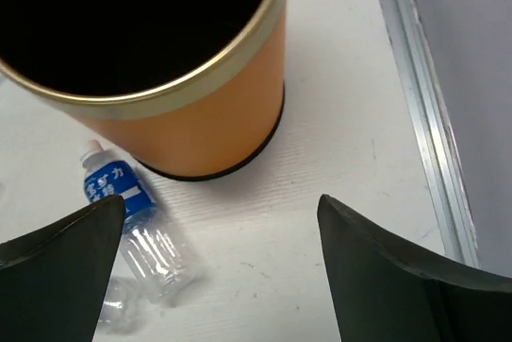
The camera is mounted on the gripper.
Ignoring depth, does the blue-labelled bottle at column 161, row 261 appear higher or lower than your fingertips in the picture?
lower
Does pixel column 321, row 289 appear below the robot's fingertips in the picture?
yes
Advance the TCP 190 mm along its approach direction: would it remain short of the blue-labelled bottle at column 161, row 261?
no
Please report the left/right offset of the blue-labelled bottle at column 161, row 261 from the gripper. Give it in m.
left by 0.086 m
